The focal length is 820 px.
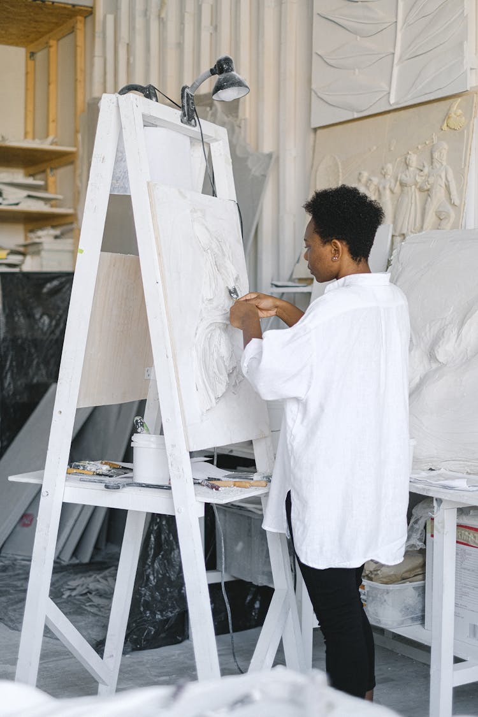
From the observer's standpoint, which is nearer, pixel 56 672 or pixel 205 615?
pixel 205 615

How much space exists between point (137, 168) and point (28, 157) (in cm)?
355

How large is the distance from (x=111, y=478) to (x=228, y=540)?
1.07 m

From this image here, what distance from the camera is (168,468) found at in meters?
2.08

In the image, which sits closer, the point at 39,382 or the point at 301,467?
the point at 301,467

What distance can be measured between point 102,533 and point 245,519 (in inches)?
58.6

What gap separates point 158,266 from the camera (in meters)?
2.04

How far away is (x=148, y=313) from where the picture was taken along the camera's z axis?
2031 mm

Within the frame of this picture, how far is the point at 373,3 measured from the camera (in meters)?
3.21

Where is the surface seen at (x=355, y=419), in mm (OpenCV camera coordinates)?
(276, 145, 1942)

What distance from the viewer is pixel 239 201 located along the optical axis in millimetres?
3848

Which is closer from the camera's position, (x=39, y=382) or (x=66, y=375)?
(x=66, y=375)

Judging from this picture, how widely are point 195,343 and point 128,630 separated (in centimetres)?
140

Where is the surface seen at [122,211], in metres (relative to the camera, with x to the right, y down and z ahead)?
(-0.65, -0.82, 4.56)

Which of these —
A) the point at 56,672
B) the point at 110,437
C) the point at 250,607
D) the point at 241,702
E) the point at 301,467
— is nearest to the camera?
the point at 241,702

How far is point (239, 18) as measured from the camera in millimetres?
3928

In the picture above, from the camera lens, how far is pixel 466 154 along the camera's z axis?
2852 mm

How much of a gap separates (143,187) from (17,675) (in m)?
1.31

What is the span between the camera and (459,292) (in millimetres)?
2688

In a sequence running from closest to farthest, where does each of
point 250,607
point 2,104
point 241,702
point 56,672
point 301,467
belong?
point 241,702 < point 301,467 < point 56,672 < point 250,607 < point 2,104

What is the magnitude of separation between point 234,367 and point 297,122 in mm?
1796

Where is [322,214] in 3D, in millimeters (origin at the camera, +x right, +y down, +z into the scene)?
(209, -358, 2039)

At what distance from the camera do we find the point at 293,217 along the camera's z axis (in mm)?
3688
